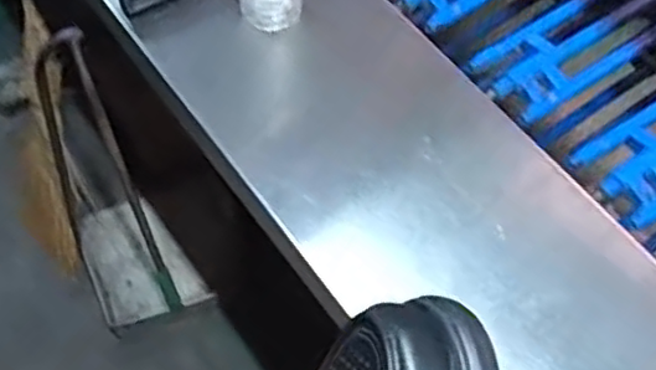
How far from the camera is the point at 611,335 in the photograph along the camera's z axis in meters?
0.603

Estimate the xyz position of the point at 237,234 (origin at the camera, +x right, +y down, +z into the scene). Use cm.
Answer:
(-17.0, 9.3, 138.6)

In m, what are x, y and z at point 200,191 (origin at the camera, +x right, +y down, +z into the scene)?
(-0.240, 0.015, 1.393)

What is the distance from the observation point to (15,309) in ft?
4.926

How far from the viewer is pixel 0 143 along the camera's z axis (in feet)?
5.149

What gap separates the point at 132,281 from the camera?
55.58 inches

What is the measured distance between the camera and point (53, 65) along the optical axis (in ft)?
4.519

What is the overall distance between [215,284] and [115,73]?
430 mm

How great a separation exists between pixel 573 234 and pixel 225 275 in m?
0.862

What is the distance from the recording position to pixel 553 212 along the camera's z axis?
0.658 meters

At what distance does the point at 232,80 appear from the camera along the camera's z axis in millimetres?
839

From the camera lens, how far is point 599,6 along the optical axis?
2.728 feet

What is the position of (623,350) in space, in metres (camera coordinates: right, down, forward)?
(0.227, 0.130, 0.597)

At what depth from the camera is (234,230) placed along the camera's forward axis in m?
1.384
